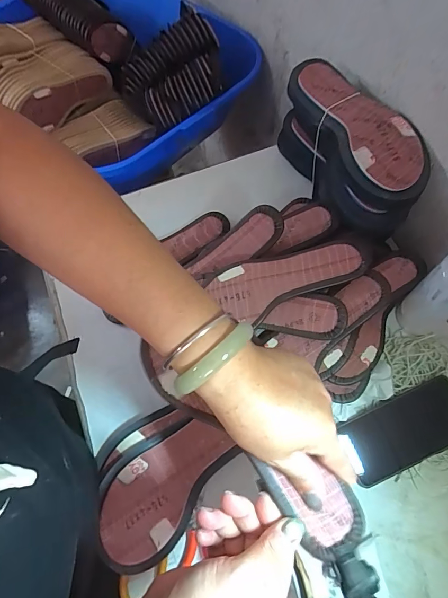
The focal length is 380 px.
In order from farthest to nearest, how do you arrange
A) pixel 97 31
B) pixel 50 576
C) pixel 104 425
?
pixel 97 31 → pixel 104 425 → pixel 50 576

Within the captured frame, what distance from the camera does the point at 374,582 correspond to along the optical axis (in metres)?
0.285

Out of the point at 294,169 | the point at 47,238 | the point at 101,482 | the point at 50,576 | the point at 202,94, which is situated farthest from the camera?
the point at 202,94

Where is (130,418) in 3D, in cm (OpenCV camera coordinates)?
(-12.4, 15.7, 50.0)

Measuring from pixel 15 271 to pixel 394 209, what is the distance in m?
1.423

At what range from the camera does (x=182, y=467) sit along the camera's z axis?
0.450 m

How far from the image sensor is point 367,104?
492 mm

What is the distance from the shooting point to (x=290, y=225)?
0.528 m

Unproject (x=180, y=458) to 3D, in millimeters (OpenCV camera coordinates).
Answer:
(-52, 191, 453)

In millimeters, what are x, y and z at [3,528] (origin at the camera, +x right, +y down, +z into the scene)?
(-137, 143, 236)

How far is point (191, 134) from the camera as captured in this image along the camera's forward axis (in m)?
0.720

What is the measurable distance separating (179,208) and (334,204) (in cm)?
26.3

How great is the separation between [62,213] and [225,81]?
0.602 metres

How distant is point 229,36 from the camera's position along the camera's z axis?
796 millimetres

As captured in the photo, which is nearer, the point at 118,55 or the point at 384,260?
the point at 384,260

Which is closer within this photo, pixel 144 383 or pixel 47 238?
pixel 47 238

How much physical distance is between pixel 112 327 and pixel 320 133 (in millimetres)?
404

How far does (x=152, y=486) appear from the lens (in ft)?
1.436

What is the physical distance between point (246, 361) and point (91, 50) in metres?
0.874

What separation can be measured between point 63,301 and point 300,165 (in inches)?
16.70

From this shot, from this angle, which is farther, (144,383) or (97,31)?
(97,31)

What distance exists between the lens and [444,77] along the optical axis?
0.424m

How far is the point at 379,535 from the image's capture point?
443 millimetres
